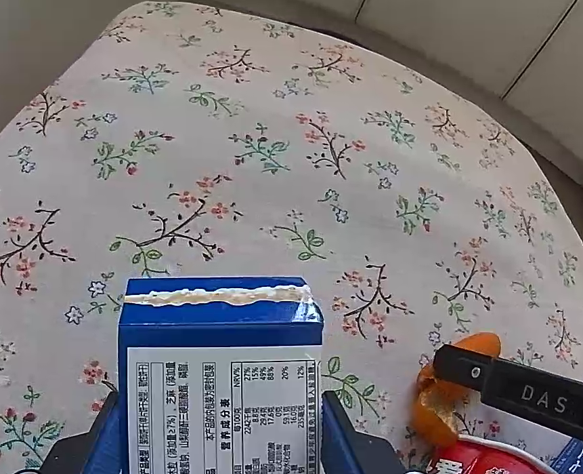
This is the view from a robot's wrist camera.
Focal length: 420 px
Tell me how far into the scene the blue rectangular carton seen at (x=222, y=453) sits, measured from the camera.
3.9 inches
Tell me how far into the scene point (x=242, y=229) sits, measured from the camera.
9.7 inches
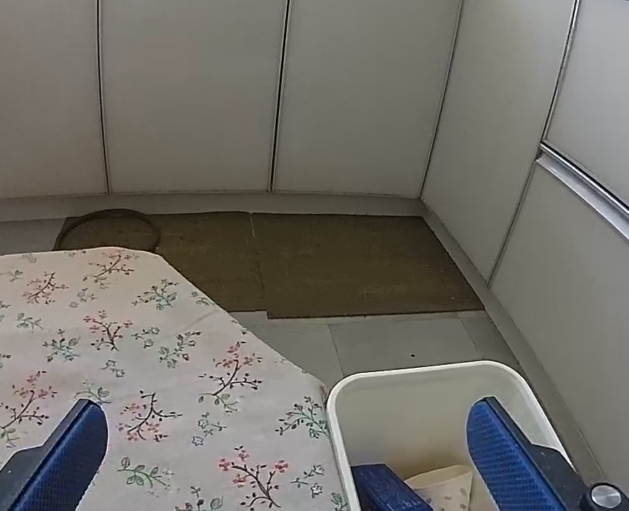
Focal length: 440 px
Tell me how far into the scene the blue box seen at (x=394, y=503) sits, measured from the camera.
17.2 inches
Tell me how far into the scene the paper cup seen at (x=447, y=491) sits, measured from the camera.
18.4 inches
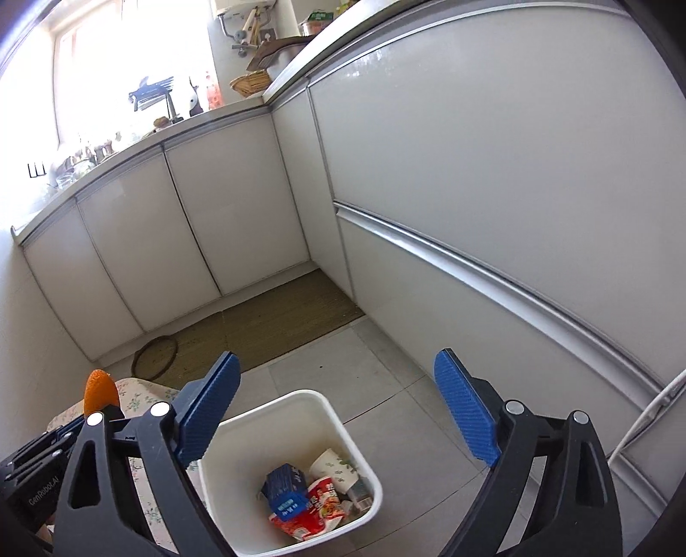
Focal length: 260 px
Tell me how far into the scene point (x=407, y=174) sits, measured from the camera.
14.0 inches
Tell me how far into the scene point (x=473, y=156) sits, measured from the camera.
9.3 inches
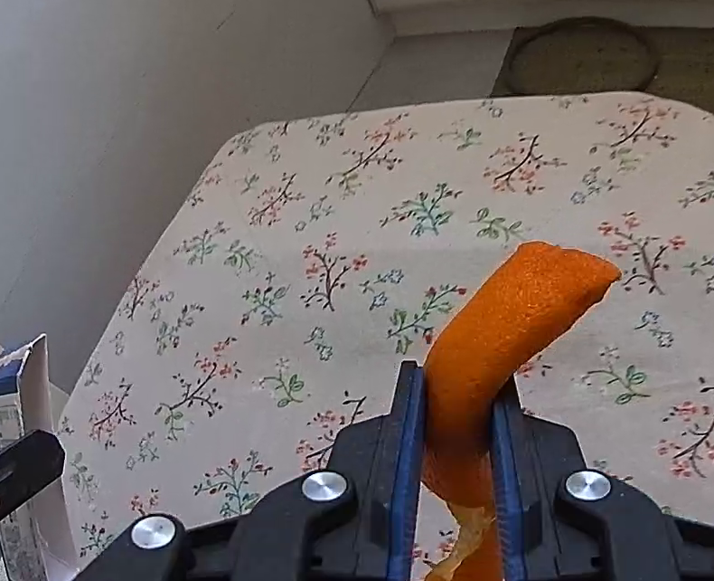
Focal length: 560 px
Tell me how far into the scene point (x=228, y=411) sits, measured from the camera.
14.4 inches
Tell me how far into the scene point (x=216, y=186) sits, measured from the camera.
20.5 inches
